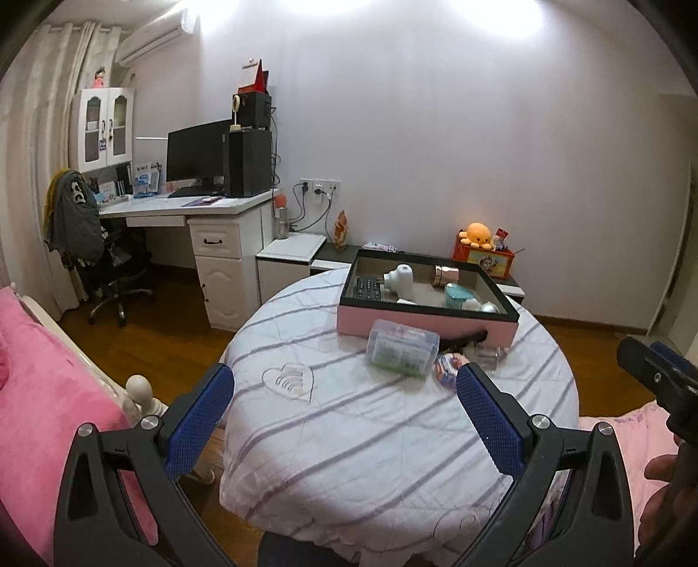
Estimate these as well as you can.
[INFO] distance to the spot at pixel [296, 128] minus distance to the spot at pixel [517, 446]: 1327 mm
[INFO] far object the spot at pixel [519, 311] vs the spot at pixel [346, 397]: The spot at pixel [519, 311]
[INFO] real distance the spot at pixel [346, 397] to the spot at pixel [517, 446]: 262 mm
[INFO] viewer distance to the spot at pixel [137, 222]: 1209 mm
[INFO] distance from camera to the spot at pixel [206, 274]: 1297 mm
